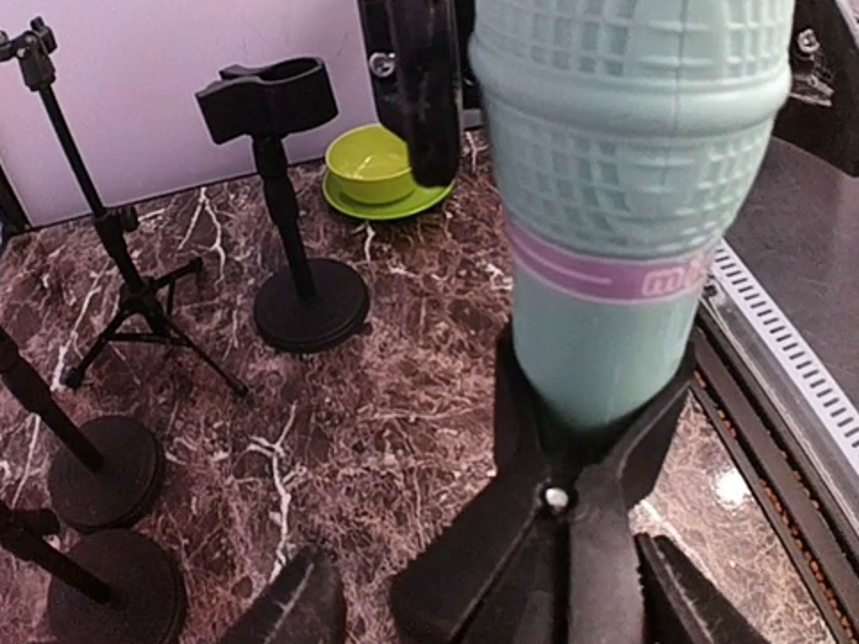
Query: TCP to the microphone at column 631, row 118, side/vertical/depth components? A rough figure will do.
Result: Roughly 2 centimeters to the right, 7 centimeters up and 1 centimeter forward.
